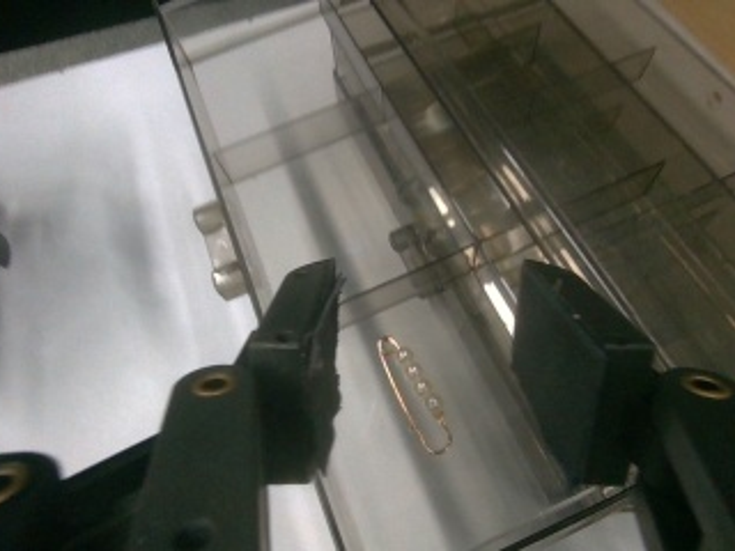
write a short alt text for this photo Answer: black gripper fingers over a clear compartment box holding a beaded gold pin.
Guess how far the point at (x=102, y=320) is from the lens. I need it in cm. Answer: around 24.1 centimeters
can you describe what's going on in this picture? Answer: a clear plastic box with divided compartments sits open on a white surface, seen from above between two dark gripper fingers. a gold-coloured pin with a row of small beads lies in the nearest compartment. the right side of the box looks smoky and has more dividers.
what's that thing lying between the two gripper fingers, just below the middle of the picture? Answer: a gold safety-pin-style pin with beads
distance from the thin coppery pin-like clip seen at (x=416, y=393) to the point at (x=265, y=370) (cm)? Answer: around 15.3 centimeters
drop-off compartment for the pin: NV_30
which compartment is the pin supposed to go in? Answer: NV_30
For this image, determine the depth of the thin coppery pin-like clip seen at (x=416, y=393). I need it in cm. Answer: around 21.5 centimeters
